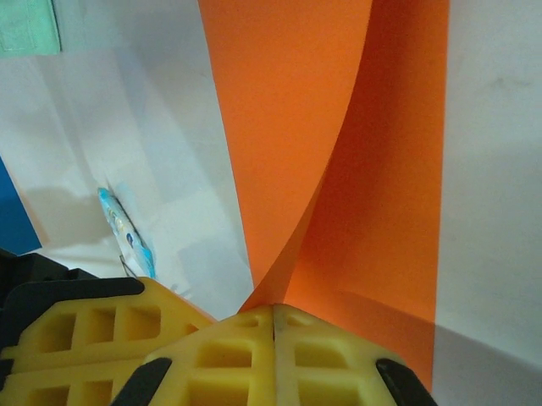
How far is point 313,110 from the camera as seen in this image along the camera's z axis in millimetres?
105

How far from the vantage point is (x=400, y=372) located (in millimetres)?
59

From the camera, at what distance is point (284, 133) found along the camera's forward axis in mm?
121

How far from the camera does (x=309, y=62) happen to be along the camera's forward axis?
10.0 cm

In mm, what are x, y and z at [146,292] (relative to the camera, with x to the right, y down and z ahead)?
(-39, 29, 107)

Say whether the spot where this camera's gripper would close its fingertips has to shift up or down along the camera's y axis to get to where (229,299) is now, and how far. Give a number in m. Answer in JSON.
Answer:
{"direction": "down", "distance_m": 0.035}

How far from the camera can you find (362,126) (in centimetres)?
9.2

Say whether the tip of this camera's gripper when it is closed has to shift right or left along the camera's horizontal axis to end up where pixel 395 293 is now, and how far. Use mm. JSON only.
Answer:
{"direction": "right", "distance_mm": 38}

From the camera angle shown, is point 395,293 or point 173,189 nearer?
point 395,293

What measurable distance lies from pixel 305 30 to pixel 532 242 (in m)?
0.079

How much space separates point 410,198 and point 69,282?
0.106m

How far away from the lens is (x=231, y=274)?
0.217 meters

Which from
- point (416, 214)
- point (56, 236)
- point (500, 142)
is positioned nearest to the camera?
point (500, 142)

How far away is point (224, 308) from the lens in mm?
255

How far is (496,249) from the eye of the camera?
7.5 cm

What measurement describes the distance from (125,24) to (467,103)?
0.220m

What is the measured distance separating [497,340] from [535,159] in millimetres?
47

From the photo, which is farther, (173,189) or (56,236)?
(56,236)

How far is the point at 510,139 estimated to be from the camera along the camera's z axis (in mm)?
65

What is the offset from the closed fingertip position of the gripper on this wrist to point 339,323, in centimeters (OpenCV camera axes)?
(2.6, 1.4, 3.7)

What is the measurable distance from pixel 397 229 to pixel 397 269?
0.013 meters

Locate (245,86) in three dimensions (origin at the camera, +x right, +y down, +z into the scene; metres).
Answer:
(-0.009, -0.046, 0.131)

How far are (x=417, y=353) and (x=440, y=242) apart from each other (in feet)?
0.142

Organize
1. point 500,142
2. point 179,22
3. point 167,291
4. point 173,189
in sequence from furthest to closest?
point 173,189 → point 179,22 → point 167,291 → point 500,142

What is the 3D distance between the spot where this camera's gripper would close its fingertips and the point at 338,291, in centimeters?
4.0

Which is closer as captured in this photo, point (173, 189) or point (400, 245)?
point (400, 245)

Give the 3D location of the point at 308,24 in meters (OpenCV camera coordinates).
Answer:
(0.011, -0.051, 0.095)
